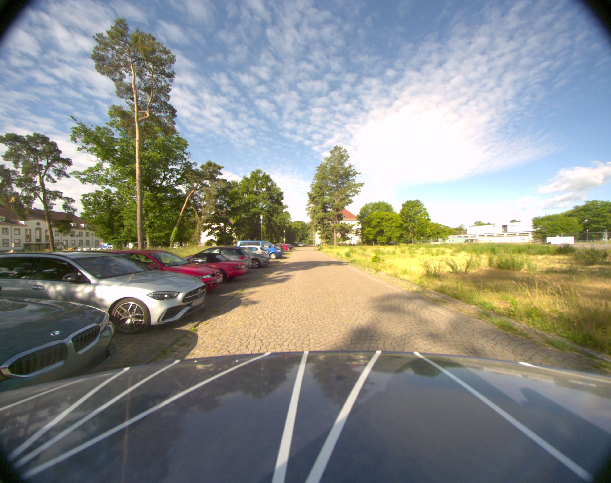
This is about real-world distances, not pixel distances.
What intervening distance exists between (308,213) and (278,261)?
4982cm

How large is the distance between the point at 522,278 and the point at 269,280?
33.8 ft

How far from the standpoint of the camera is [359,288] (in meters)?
7.70

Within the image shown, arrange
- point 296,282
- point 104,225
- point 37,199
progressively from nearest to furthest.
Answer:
point 296,282 → point 37,199 → point 104,225

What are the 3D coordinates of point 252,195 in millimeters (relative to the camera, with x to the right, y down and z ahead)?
(-17164, -15262, 68071)

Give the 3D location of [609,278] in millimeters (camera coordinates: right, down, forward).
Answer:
(10784, 1231, 7632)

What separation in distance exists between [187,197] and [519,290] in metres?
49.4

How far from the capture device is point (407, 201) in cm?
5217

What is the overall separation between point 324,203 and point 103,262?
59.3 meters

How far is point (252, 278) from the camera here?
1099 centimetres

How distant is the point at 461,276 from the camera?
30.6 feet

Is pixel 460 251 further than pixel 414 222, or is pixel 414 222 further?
pixel 414 222

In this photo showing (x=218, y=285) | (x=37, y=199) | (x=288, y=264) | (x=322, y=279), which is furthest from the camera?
(x=37, y=199)

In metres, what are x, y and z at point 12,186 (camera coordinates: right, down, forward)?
(-48.92, -9.52, 35.69)

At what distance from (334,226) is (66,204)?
186 feet

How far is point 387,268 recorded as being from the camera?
12.0 meters

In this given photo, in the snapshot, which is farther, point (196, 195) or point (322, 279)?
point (196, 195)

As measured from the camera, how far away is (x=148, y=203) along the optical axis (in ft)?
139

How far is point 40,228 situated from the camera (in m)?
78.7

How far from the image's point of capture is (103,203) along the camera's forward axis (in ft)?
186

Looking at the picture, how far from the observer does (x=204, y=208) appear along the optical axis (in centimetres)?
4633

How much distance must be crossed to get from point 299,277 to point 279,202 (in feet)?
226
